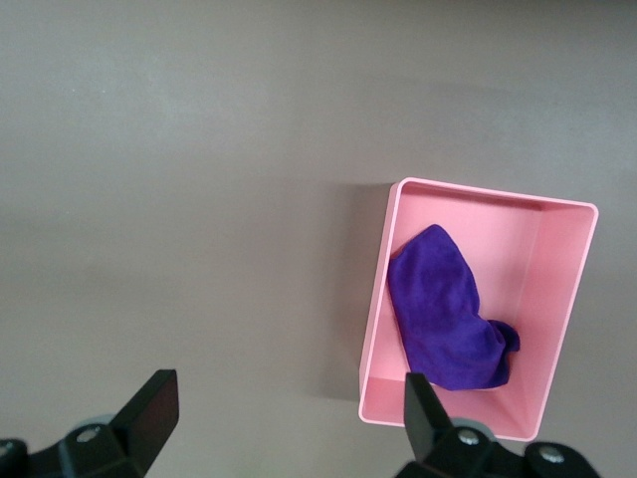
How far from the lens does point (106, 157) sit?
539mm

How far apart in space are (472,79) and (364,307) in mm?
353

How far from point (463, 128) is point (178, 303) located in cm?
48.3

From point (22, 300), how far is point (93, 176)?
0.226 m

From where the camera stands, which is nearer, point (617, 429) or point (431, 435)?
point (431, 435)

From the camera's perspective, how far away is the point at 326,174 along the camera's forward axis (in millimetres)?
543

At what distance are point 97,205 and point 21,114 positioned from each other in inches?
6.17

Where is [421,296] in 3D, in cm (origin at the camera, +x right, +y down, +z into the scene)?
(14.8, 8.2, 56.7)

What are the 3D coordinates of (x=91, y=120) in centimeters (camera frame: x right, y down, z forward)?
(-31.9, -16.6, 52.9)

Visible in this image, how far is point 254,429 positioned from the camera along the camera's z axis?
62.0cm

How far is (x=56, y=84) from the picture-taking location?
52.1 centimetres

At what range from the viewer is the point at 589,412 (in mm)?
612

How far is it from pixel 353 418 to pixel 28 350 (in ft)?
1.714

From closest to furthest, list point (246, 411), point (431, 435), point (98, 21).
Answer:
1. point (431, 435)
2. point (98, 21)
3. point (246, 411)

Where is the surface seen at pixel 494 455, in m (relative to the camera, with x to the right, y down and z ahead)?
(0.046, 0.057, 0.100)

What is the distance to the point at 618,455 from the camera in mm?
626

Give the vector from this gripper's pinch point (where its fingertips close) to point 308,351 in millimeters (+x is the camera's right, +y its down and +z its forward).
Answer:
(-9, 110, 430)

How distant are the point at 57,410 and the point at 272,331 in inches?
14.87

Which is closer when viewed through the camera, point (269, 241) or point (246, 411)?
point (269, 241)

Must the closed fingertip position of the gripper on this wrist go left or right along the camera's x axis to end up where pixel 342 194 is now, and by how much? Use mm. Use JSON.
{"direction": "right", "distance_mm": 42}

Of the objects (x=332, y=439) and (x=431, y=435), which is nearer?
(x=431, y=435)

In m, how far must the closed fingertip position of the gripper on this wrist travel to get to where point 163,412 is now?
0.053

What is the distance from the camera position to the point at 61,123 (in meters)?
0.531

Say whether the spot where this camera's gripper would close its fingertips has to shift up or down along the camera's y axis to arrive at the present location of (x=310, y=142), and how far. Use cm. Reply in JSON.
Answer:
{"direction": "up", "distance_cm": 19.5}

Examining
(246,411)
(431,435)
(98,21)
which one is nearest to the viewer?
(431,435)

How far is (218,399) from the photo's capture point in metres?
0.610

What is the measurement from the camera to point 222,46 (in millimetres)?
511
